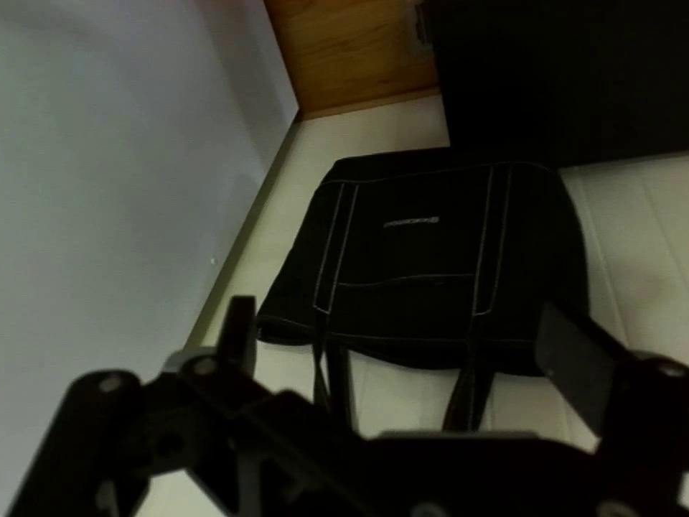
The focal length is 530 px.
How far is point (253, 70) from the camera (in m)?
1.17
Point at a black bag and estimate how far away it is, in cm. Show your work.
Pixel: (436, 248)
Opposite edges: (276, 279), (588, 296)
Size in pixels = √((588 − 276)² + (296 − 279)²) = 312 px
Actual size ≈ 42.4 cm
Distance from the camera = focal length × actual size / size in pixels = 530 × 42.4 / 312 = 72.0 cm
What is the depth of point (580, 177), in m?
0.90
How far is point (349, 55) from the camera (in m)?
1.32
